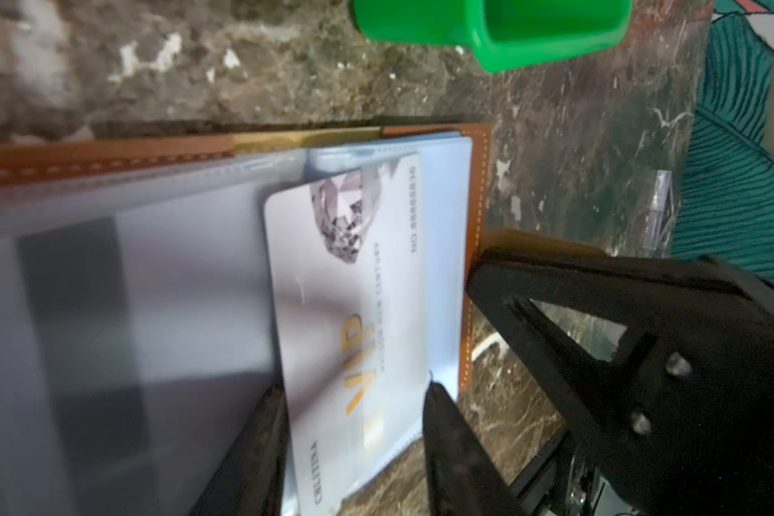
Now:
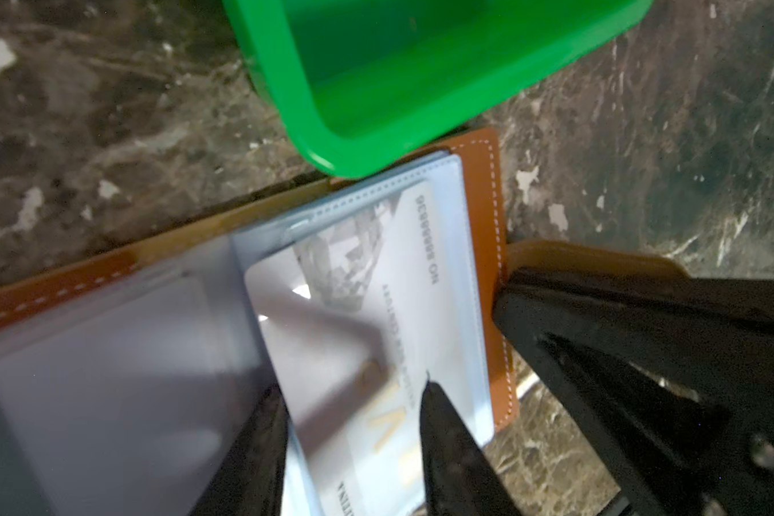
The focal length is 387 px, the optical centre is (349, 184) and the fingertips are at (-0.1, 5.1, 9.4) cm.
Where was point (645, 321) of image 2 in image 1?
[593, 281]
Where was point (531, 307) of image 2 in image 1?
[505, 275]
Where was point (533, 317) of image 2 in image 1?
[506, 284]
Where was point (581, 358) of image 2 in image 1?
[535, 322]
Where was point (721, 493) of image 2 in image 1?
[646, 406]
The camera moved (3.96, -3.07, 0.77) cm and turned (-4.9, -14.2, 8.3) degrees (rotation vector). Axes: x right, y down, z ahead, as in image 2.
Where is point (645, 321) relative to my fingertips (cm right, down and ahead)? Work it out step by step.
Match in image 1: (593, 281)
Lens distortion: small
Without the rotation = (593, 281) rotated by (4.9, 14.2, -8.3) degrees = (762, 213)
Shift in x = 762 - 645 = 117 px
Pixels from centre = 762 - 349 = 413 px
Depth = (focal length × move right - pixels from centre × move ahead) / shift = (387 × 3.96 - 413 × 0.77) / 117 = (1532.52 - 318.01) / 117 = 1214.51 / 117 = 10.4 cm
Right of the camera ≈ 8.0 cm
Down from the camera ≈ 3.4 cm
Offset = (right, down, depth) - fingertips = (8.0, 3.4, 10.4) - (-0.1, 5.1, 9.4) = (8.1, -1.7, 1.0) cm
Between the fingers? no
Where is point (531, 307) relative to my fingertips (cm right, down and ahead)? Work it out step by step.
Match in image 1: (505, 275)
Lens distortion: small
Without the rotation = (505, 275) rotated by (4.9, 14.2, -8.3) degrees = (639, 218)
Shift in x = 639 - 531 = 108 px
Pixels from centre = 639 - 349 = 290 px
Depth = (focal length × move right - pixels from centre × move ahead) / shift = (387 × 3.96 - 290 × 0.77) / 108 = (1532.52 - 223.3) / 108 = 1309.22 / 108 = 12.1 cm
Right of the camera ≈ 5.7 cm
Down from the camera ≈ 3.6 cm
Offset = (right, down, depth) - fingertips = (5.7, 3.6, 12.1) - (-0.1, 5.1, 9.4) = (5.8, -1.5, 2.7) cm
Between the fingers? no
